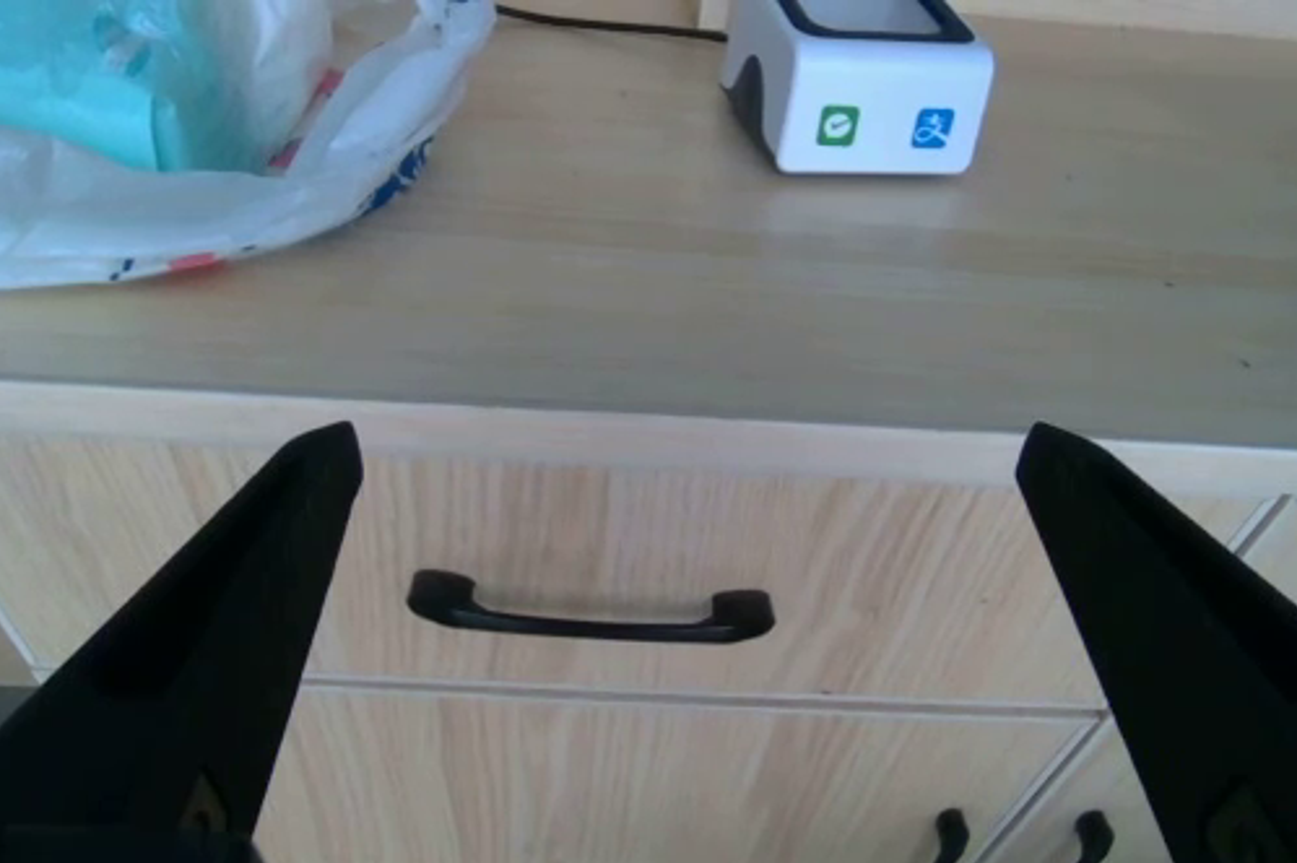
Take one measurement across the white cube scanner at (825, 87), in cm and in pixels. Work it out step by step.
Actual span ≈ 12.7 cm
Endpoints: (723, 87), (988, 87)
Span in pixels = 988 - 723 = 265 px
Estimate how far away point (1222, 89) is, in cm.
49.6
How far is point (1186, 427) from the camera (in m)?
0.27
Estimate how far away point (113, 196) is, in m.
0.24
